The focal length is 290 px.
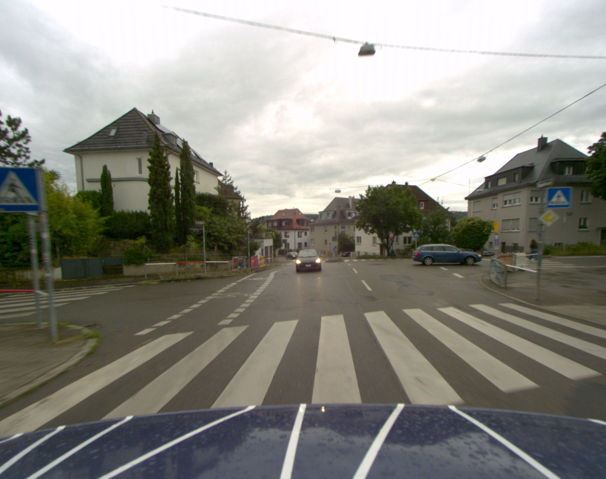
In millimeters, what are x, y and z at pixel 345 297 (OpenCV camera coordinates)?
(1394, 1927, 9396)

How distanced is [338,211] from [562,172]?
38.6m

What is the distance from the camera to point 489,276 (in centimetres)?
1410

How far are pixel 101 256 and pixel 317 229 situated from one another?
185 feet

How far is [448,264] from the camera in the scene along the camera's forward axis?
19507 millimetres

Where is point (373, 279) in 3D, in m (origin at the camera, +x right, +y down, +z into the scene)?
(3.38, 1.94, 13.79)

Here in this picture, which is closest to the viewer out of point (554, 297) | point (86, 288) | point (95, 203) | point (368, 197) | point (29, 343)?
point (29, 343)

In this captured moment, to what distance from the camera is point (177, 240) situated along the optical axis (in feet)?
66.1

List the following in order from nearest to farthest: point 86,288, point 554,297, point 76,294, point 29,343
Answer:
point 29,343, point 554,297, point 76,294, point 86,288

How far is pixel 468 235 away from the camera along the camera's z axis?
34.2m

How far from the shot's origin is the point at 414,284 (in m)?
12.3

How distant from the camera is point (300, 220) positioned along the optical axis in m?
80.2

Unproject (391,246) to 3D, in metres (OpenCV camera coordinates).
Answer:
(14.34, 1.23, 46.72)

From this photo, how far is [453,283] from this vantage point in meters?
12.5

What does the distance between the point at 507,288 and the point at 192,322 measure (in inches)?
431

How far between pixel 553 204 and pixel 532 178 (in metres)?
31.4

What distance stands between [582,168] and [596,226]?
6.69m

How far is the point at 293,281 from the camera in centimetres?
1445

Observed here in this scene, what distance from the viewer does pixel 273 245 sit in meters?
38.9

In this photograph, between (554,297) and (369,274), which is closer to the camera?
(554,297)

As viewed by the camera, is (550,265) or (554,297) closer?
(554,297)

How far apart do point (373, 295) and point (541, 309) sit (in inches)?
180

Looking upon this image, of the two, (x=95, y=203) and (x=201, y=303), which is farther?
(x=95, y=203)
